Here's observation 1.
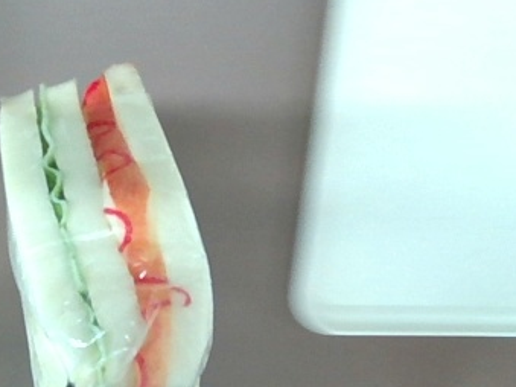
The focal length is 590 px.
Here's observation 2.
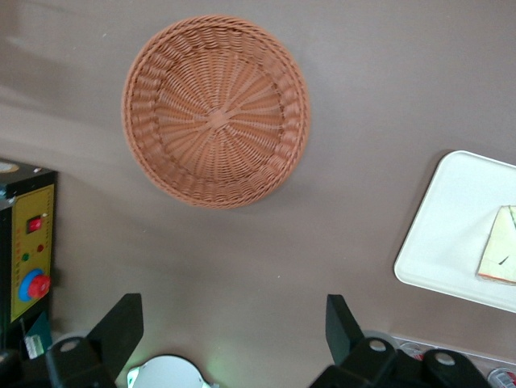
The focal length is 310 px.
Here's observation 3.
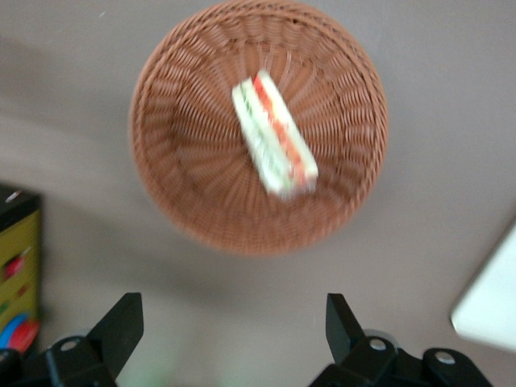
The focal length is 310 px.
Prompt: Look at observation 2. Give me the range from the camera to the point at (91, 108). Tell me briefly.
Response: The point at (91, 108) sits about 542 millimetres away.

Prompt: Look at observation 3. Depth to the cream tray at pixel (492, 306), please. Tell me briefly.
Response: Roughly 504 millimetres.

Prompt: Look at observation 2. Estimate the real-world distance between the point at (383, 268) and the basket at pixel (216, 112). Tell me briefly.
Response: Roughly 429 millimetres in a straight line.

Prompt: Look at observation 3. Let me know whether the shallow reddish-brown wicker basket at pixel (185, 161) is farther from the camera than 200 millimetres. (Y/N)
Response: Y

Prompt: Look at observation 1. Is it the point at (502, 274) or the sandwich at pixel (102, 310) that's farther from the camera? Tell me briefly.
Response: My answer is the point at (502, 274).

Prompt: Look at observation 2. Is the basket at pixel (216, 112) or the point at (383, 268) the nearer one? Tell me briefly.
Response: The closer one is the basket at pixel (216, 112).

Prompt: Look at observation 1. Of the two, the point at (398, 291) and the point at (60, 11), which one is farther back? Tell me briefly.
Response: The point at (398, 291) is the farther one.

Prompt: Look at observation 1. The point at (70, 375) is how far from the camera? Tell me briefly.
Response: Maybe 127 millimetres.

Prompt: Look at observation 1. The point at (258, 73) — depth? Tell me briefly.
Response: I'd estimate 365 millimetres.

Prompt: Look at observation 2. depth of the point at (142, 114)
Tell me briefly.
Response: 510 millimetres.

